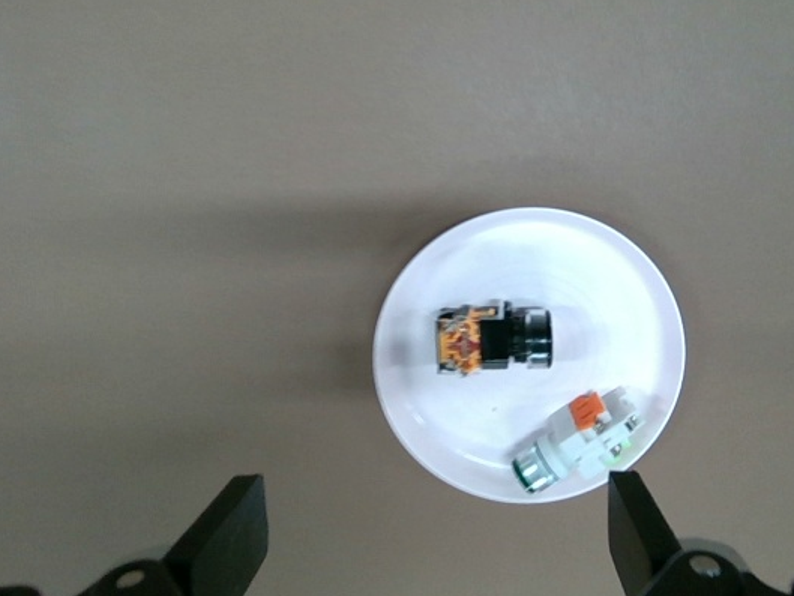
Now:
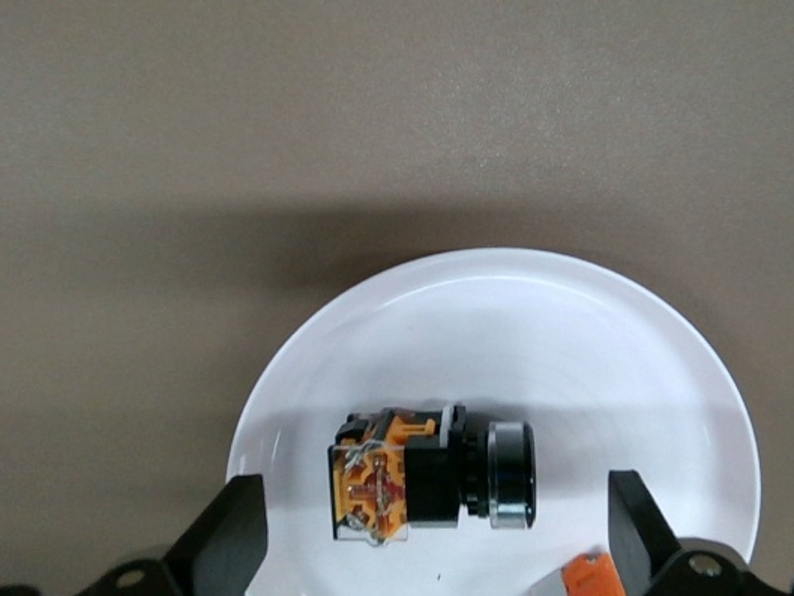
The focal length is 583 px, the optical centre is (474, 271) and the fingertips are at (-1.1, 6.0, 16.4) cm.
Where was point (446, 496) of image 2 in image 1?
[502, 349]
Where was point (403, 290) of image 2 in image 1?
[473, 234]
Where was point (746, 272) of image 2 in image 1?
[680, 222]
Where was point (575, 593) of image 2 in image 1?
[576, 413]
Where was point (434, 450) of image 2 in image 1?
[496, 320]
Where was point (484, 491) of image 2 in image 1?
[523, 347]
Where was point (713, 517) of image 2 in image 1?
[658, 370]
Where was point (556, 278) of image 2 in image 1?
[564, 225]
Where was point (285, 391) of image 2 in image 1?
[405, 295]
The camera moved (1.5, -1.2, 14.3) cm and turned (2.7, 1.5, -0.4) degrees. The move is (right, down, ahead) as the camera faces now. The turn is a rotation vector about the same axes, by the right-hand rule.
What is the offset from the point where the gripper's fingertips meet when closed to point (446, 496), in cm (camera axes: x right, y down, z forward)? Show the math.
In image 1: (502, 349)
Lens distortion: small
With the camera's turn undone = (502, 349) rotated by (-2.7, -1.5, 0.4) degrees = (486, 377)
Shift in y = 377 - 496 = -119 px
Pixels from centre = 377 - 271 = 106 px
Depth = (focal length * move down - pixels from centre * move ahead) / shift = (583 * (-1.2) - 106 * 14.3) / (-119) = (-699.6 - 1515.8) / (-119) = -2215.4 / (-119) = 18.6 cm
Right of the camera = (x - centre x) * depth / focal length = (446 - 474) * 18.6 / 583 = -0.9 cm
Down from the camera = (y - centre y) * depth / focal length = (496 - 271) * 18.6 / 583 = 7.2 cm
From the fingertips = (right, down, depth) - fingertips = (-0.9, 7.2, 18.6) - (-1.1, 6.0, 16.4) = (0.2, 1.2, 2.2) cm
Between the fingers? no
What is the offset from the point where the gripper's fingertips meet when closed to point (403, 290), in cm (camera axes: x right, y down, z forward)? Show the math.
In image 1: (473, 234)
Lens distortion: small
With the camera's turn undone = (473, 234) rotated by (-2.7, -1.5, 0.4) degrees = (458, 261)
Shift in x = 458 - 403 = 55 px
Pixels from centre = 458 - 474 = -16 px
Depth = (focal length * move right - pixels from centre * move ahead) / shift = (583 * 1.5 - (-16) * 14.3) / 55 = (874.5 - (-228.8)) / 55 = 1103.3 / 55 = 20.1 cm
Right of the camera = (x - centre x) * depth / focal length = (403 - 474) * 20.1 / 583 = -2.4 cm
Down from the camera = (y - centre y) * depth / focal length = (290 - 271) * 20.1 / 583 = 0.7 cm
From the fingertips = (right, down, depth) - fingertips = (-2.4, 0.7, 20.1) - (-1.1, 6.0, 16.4) = (-1.3, -5.3, 3.7) cm
Between the fingers? no
